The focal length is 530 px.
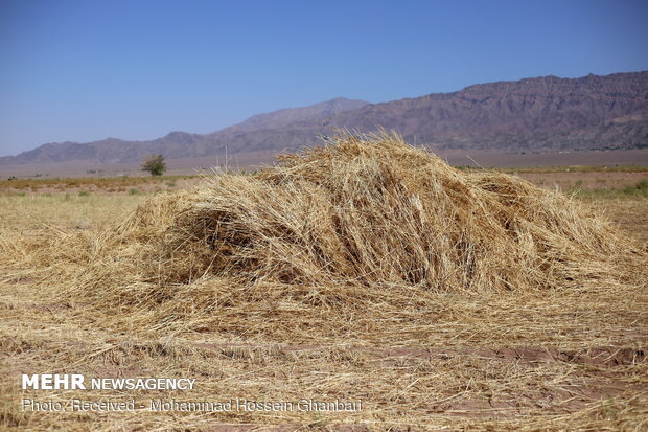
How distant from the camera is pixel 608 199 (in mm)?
14930

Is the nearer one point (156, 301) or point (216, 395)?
point (216, 395)

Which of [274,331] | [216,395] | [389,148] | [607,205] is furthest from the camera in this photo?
[607,205]

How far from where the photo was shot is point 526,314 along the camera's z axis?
176 inches

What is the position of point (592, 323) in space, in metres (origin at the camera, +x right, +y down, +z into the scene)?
(2.14, 0.86, 4.21)

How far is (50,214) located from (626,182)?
2293 centimetres

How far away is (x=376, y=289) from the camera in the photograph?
487cm

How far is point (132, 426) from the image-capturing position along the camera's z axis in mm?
2801

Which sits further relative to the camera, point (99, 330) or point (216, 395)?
point (99, 330)

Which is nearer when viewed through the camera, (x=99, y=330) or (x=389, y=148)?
(x=99, y=330)

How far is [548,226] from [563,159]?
6661 cm

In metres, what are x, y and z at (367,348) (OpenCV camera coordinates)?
(0.31, 0.96, 3.82)

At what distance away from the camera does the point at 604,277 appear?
215 inches

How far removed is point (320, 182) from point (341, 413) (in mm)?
3249

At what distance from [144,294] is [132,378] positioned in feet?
6.00

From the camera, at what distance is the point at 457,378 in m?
3.32

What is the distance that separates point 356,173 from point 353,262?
1.10 metres

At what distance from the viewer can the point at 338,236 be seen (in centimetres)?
523

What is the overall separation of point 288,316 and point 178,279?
1423 mm

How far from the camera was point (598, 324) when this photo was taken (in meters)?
4.19

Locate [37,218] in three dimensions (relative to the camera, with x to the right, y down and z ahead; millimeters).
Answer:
(-6696, 49, 12312)

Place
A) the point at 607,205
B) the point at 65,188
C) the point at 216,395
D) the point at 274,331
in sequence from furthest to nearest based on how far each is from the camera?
the point at 65,188
the point at 607,205
the point at 274,331
the point at 216,395

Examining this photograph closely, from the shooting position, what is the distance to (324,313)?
4465 millimetres
